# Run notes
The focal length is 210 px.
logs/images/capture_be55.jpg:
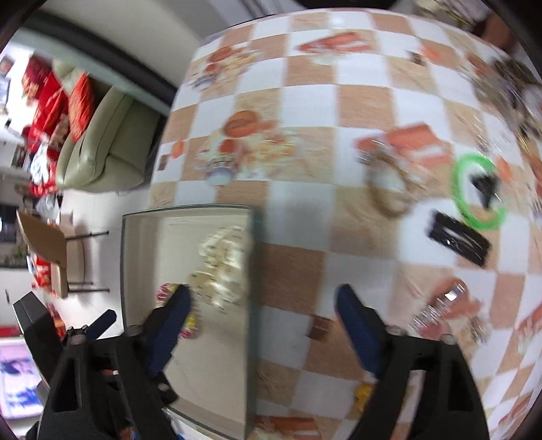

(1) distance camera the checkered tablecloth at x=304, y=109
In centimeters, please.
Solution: 21.7 cm.
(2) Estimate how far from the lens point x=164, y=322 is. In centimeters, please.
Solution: 7.3 cm.
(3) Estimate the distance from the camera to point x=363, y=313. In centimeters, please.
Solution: 8.1 cm.
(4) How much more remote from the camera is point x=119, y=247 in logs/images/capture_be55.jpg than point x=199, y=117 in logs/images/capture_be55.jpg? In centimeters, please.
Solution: 92.0 cm.
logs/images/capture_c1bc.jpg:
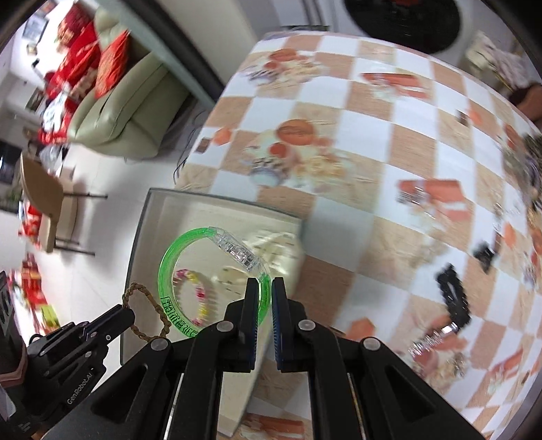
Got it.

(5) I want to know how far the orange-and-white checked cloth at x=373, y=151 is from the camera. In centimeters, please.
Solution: 22.1 cm.
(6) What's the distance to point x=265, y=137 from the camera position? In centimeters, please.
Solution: 26.4 cm.
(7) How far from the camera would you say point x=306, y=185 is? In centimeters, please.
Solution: 23.6 cm.
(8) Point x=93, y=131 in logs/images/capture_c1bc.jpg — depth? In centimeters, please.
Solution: 71.0 cm.
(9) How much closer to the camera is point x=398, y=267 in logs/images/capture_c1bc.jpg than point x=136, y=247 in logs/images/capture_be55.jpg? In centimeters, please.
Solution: 8.7 cm.
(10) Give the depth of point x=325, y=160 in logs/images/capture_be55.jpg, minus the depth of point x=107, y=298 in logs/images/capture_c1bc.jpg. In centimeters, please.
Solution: -84.4 cm.
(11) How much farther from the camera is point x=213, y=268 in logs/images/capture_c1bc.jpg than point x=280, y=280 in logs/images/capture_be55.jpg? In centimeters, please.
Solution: 3.7 cm.
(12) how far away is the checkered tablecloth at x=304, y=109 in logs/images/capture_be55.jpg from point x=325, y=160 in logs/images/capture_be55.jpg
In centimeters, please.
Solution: 6.9 cm.
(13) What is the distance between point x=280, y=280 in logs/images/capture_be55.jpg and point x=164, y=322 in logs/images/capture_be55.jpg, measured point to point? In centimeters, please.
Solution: 14.2 cm.
